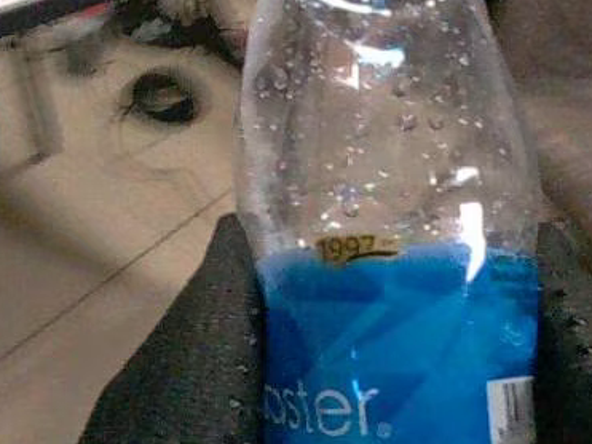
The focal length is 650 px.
Question: Determine whether the bottle at (x=382, y=187) is located at a distance greater than 6.1 centimeters from the camera.
Answer: yes

Question: Determine whether the spot at (x=548, y=256) is located at a distance greater than 18 centimeters from the camera.
Answer: no

Question: Determine whether the spot at (x=449, y=80) is located at a distance greater than 18 centimeters from the camera.
Answer: no

Question: Determine whether the spot at (x=179, y=219) is located at a distance greater than 80 centimeters from the camera.
Answer: yes

